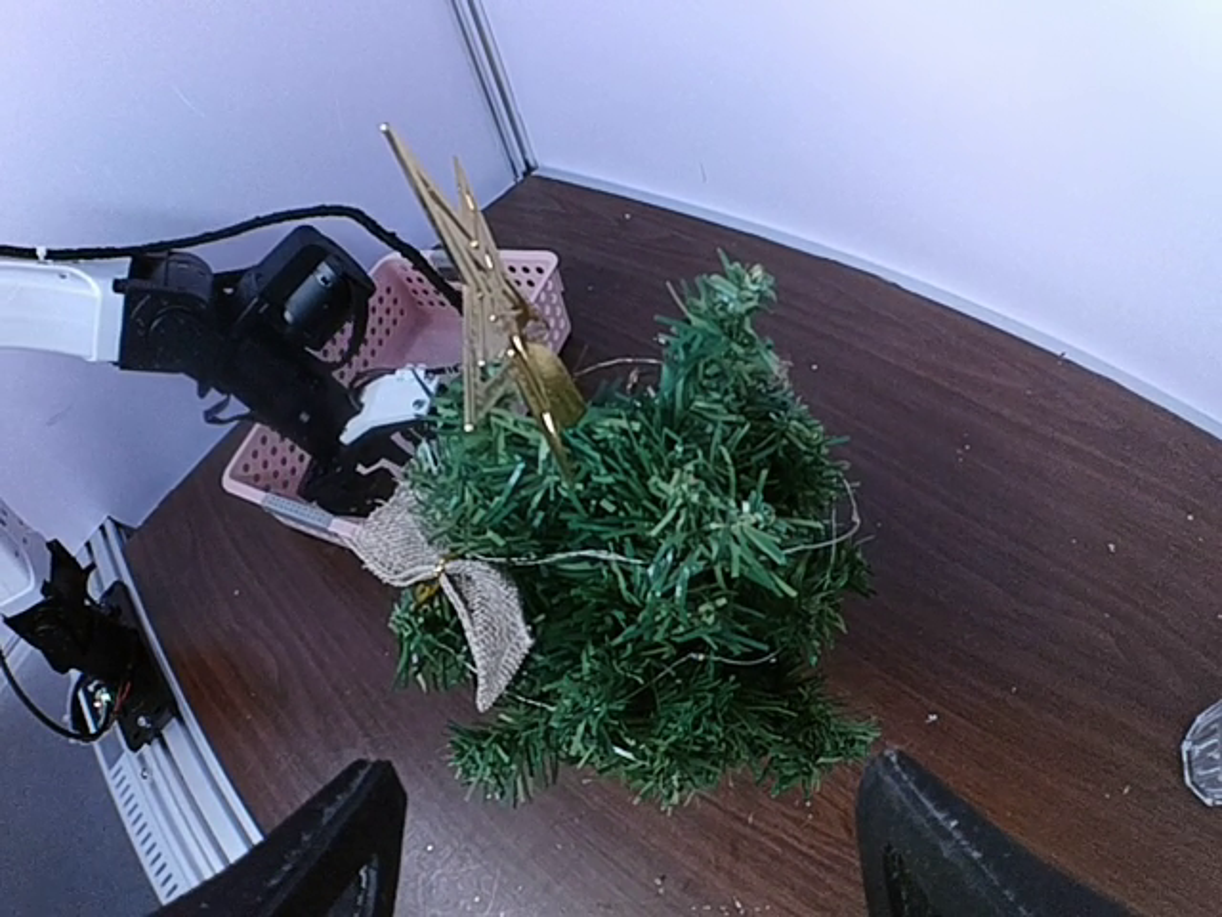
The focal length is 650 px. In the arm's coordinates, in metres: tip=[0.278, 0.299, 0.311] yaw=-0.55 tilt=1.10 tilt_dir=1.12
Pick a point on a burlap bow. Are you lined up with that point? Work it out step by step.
Burlap bow: pixel (392, 545)
Spot straight below the gripper: (734, 863)
Gap right in the image ~ -0.105 m
Gap up in the image ~ 0.103 m
Image right, in the arm's axes = (cos(yaw), sin(yaw)) = (cos(-0.55), sin(-0.55)) = (0.853, -0.523)
Image up, in the arm's axes = (-sin(yaw), cos(yaw)) = (0.523, 0.853)
Move = gap right * image right + gap up * image up = -0.105 * (0.853, -0.523) + 0.103 * (0.523, 0.853) = (-0.036, 0.143) m
New position = tip + move = (0.278, 0.299) + (-0.036, 0.143) = (0.242, 0.442) m
Length of the move = sqrt((-0.036)**2 + 0.143**2) = 0.147 m
Lined up (within 0.02 m)? 0.147 >= 0.02, so no
